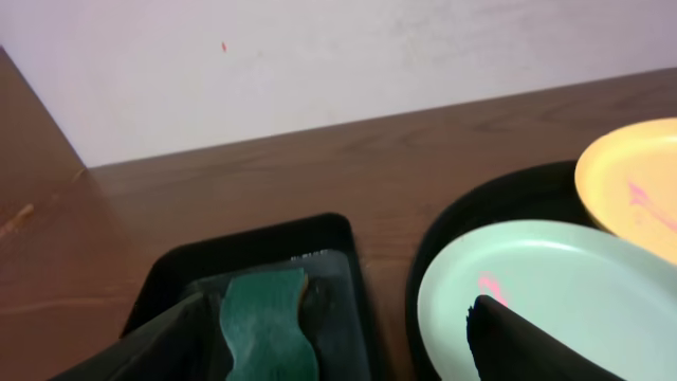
In the frame, are the jaws right or left of the round tray at (x=530, y=195)?
Answer: Left
Toward which side edge of the image should the green sponge be moved to line up with the gripper?
Answer: Right
If the gripper's fingertips can travel only 20 cm, is the yellow plate at (x=626, y=167) out of reach? Return a boolean.
Answer: True
Which vertical direction in the frame gets the green sponge over to the round tray at (x=530, y=195)?
Answer: Up
